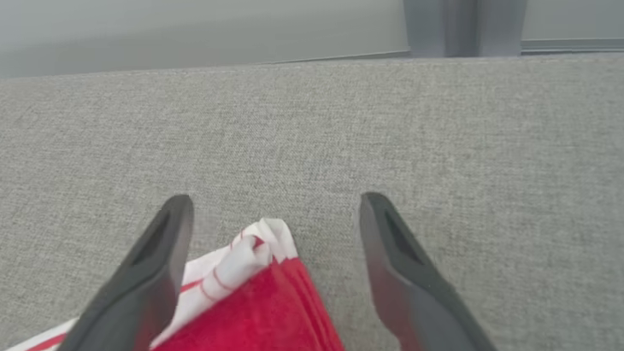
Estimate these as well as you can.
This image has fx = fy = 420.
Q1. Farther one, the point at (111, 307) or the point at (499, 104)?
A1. the point at (499, 104)

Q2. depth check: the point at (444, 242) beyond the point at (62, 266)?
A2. no

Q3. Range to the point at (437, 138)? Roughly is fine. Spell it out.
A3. one hundred fifty-two millimetres

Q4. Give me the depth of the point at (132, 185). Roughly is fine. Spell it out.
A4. one hundred seventy-two millimetres

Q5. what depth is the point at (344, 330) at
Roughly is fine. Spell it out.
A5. one hundred twenty-four millimetres

